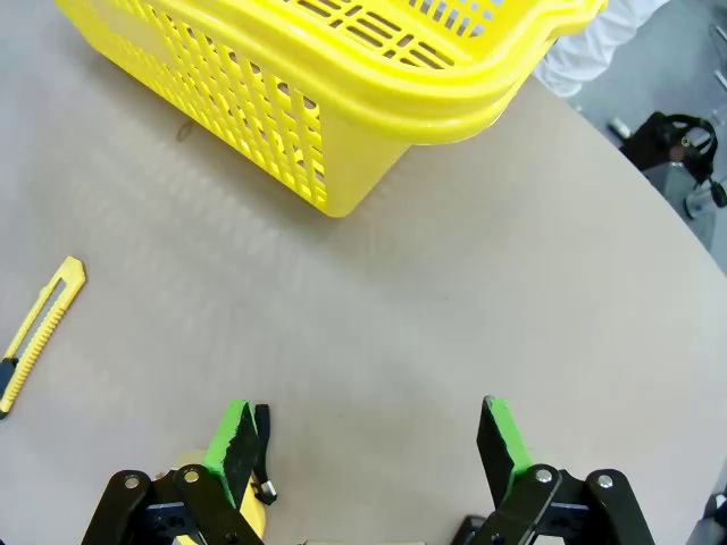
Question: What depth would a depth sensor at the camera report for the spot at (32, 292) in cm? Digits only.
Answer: 22.7

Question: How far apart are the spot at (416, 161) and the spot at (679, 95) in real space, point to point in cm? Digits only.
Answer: 249.7

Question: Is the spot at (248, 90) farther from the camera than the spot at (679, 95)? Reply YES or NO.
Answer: NO.

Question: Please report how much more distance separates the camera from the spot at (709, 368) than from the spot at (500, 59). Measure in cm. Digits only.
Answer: 22.1

